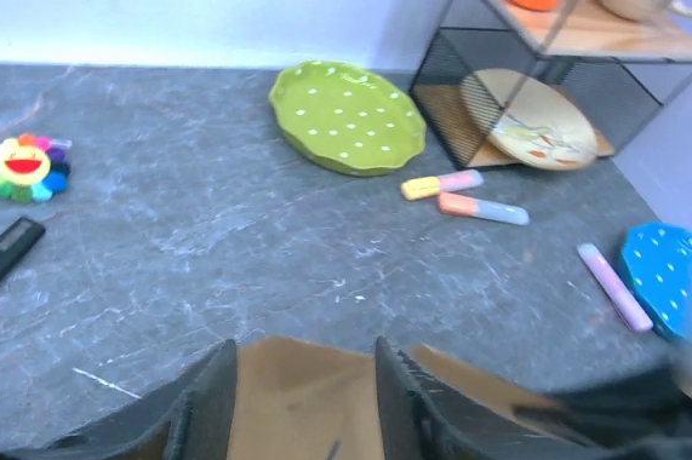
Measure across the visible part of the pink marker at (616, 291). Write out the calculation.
Actual span ≈ 12.0 cm
Opposite edges: (581, 245), (645, 330)
Span in the image = sqrt((645 - 581)^2 + (330 - 245)^2) = 106 px
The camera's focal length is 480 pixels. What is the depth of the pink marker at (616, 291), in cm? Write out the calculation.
Depth = focal length * actual span / span in the image = 480 * 12.0 / 106 = 54.3 cm
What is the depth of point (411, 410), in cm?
9.4
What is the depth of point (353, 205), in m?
0.52
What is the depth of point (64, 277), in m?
0.40
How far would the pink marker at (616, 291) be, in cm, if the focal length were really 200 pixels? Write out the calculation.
Depth = focal length * actual span / span in the image = 200 * 12.0 / 106 = 22.6 cm
